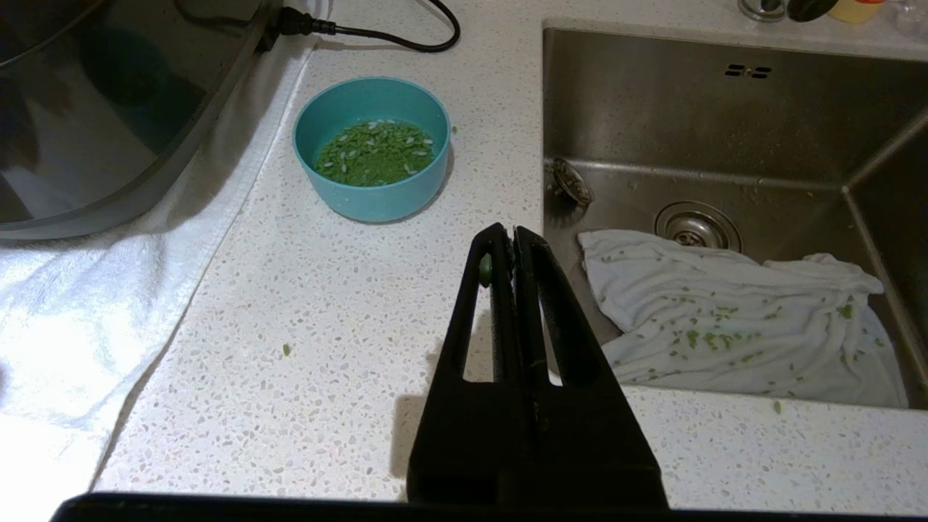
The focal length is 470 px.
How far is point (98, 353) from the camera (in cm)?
27.0
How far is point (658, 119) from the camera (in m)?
0.54
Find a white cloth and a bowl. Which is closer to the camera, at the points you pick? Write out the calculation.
White cloth: pixel (739, 327), depth ≈ 48.4 cm
Bowl: pixel (359, 100), depth ≈ 34.7 cm
Comparison: 34.7 < 48.4
Closer: bowl
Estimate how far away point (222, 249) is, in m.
0.32
